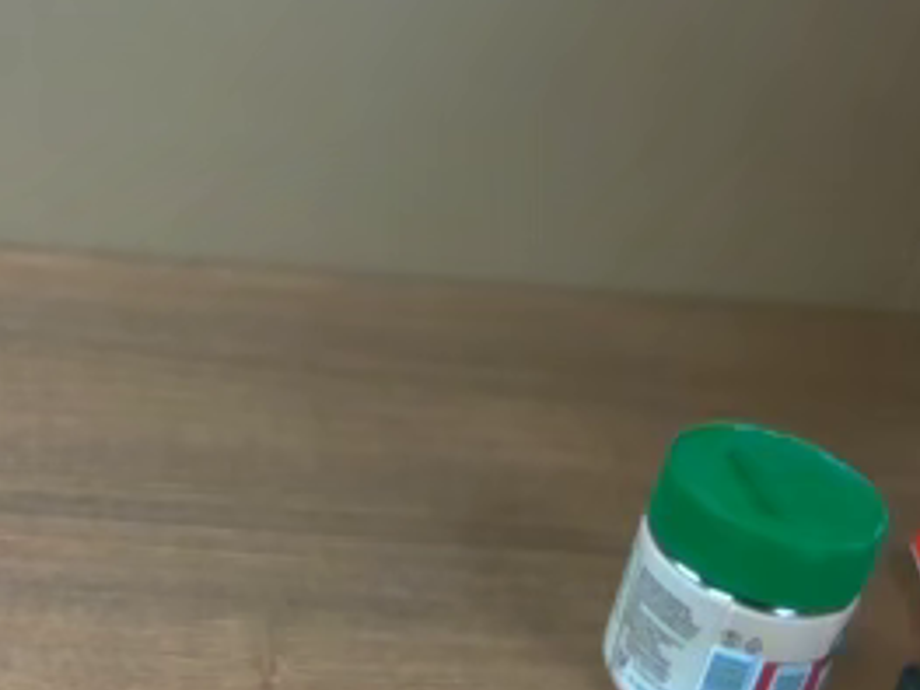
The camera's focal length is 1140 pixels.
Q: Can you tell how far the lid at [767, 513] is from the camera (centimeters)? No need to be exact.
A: 33 centimeters
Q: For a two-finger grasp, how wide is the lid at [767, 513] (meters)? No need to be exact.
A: 0.06 meters
